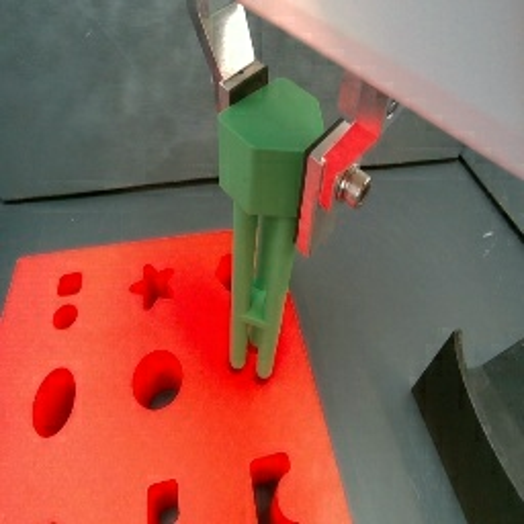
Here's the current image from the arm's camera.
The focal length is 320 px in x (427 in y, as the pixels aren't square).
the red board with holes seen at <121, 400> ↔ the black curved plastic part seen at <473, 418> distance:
252mm
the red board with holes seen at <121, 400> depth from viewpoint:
222mm
